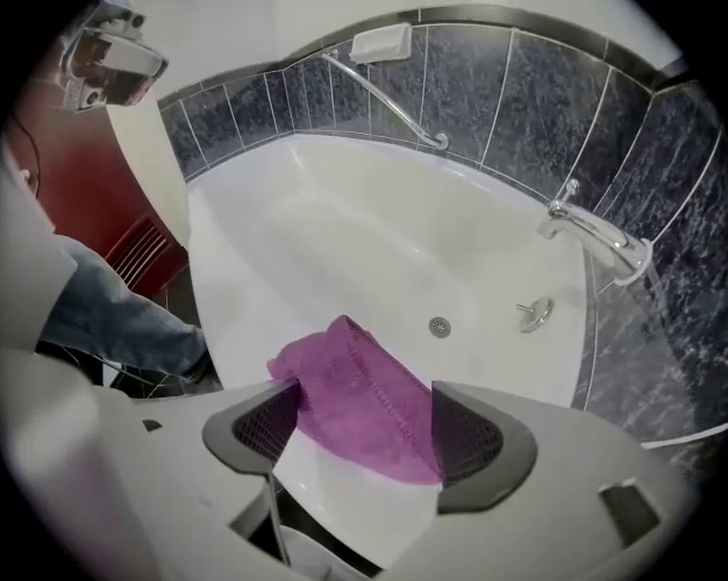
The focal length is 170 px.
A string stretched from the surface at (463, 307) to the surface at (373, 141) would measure 29 in.
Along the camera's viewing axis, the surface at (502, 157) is 13 in out.
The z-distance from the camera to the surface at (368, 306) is 23 in.
